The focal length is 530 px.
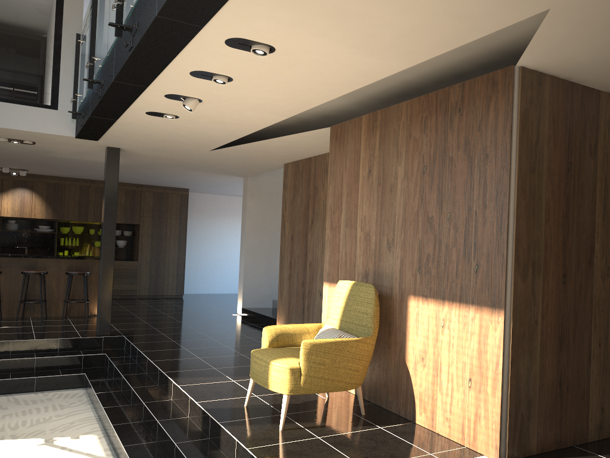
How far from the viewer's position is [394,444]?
3795mm

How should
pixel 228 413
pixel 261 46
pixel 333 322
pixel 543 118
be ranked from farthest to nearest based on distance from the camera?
pixel 333 322 > pixel 228 413 > pixel 543 118 > pixel 261 46

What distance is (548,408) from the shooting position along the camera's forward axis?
3.78 m

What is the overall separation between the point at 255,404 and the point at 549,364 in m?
2.39

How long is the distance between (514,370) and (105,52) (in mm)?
4038

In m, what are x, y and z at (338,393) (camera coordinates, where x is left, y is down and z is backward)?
(-0.32, 1.51, -5.07)

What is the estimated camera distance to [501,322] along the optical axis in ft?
11.8

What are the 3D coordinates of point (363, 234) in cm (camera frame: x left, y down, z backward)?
(-56, -2, -505)

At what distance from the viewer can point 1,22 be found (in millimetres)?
26344

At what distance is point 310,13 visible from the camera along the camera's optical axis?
9.69 feet

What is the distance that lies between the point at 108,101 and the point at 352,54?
262 cm

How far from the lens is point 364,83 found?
4.15 metres

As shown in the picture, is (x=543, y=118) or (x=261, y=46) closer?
(x=261, y=46)

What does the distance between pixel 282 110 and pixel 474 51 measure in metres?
1.82

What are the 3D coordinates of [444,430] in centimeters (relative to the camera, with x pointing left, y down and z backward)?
(-105, 147, -400)

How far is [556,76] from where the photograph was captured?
12.5ft

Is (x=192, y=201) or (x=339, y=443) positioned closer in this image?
(x=339, y=443)

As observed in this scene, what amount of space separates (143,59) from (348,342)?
262cm

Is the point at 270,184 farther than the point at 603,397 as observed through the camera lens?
Yes

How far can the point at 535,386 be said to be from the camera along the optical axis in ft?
12.2

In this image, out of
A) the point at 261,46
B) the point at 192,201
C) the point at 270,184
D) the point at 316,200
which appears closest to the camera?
the point at 261,46

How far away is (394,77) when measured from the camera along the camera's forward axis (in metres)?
4.95

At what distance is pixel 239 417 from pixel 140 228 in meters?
9.14
